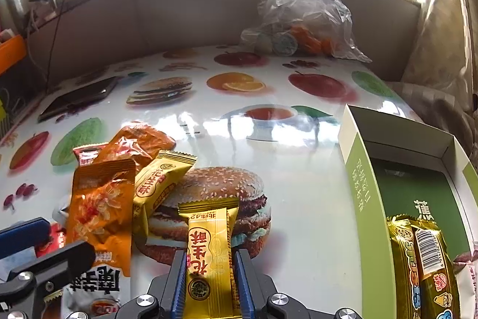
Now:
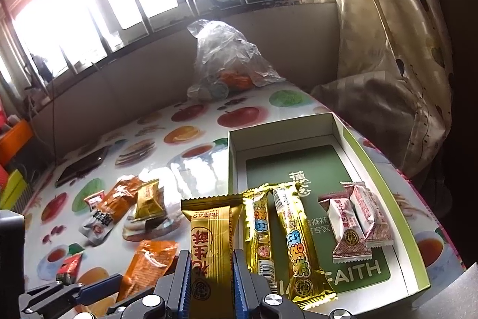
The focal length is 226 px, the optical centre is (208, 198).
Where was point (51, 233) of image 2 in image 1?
[16, 193]
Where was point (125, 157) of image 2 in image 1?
[144, 94]
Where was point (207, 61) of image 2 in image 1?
[282, 5]
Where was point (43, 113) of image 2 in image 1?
[44, 30]
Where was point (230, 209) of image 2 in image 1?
moved
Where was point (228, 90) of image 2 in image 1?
[296, 47]
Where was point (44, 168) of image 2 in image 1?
[31, 97]
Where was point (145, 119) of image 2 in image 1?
[175, 54]
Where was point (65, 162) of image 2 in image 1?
[58, 91]
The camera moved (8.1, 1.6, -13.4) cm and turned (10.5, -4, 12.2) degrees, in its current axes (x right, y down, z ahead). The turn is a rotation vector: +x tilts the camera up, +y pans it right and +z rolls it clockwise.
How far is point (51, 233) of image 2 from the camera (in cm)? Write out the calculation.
In image 1: (16, 193)
Lens distortion: too large to triangulate
Estimated depth ~ 34.6 cm
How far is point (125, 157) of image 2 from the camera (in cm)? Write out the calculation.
In image 1: (144, 94)
Lens distortion: too large to triangulate
Estimated depth ~ 44.6 cm
